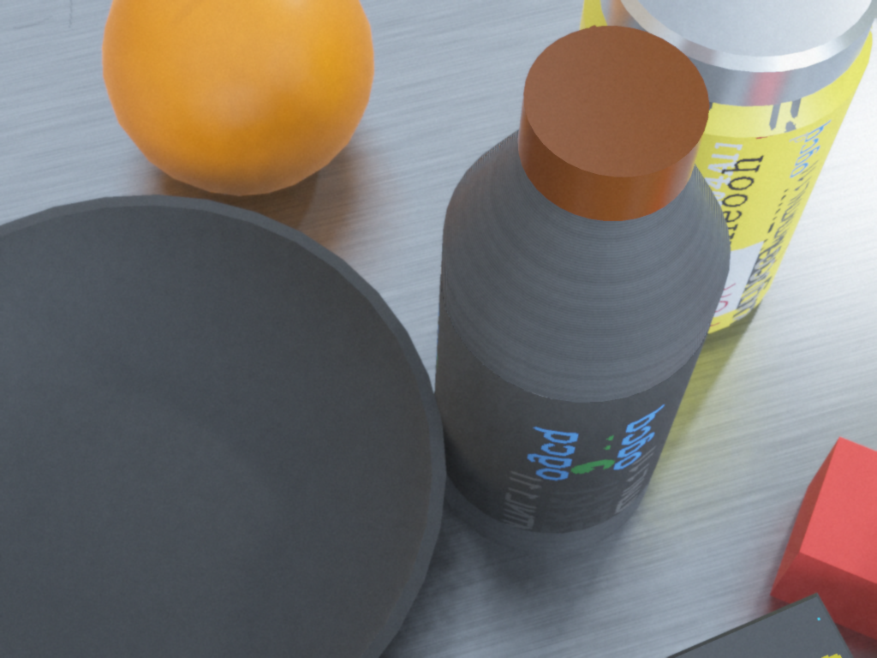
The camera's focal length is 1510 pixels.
Comparing the spot at pixel (98, 583) and the bottle at (577, 293), the more distant object is the spot at pixel (98, 583).
Comparing the spot at pixel (424, 9) and the spot at pixel (122, 611), the more distant object is the spot at pixel (424, 9).
Comparing the spot at pixel (874, 128) and the spot at pixel (575, 465), the more distant object is the spot at pixel (874, 128).
Straight-line distance, the bottle at (577, 293) to the spot at pixel (98, 583): 14.8 cm.
The spot at pixel (352, 395) is at a depth of 35.7 cm.
From the lens, the spot at pixel (392, 650) is about 34.5 cm away.
In the real scene, the spot at pixel (392, 650) and the spot at pixel (575, 465) are separated by 7.0 cm, point to point.
Straight-line distance, the spot at pixel (424, 9) to the spot at pixel (122, 611): 19.1 cm.
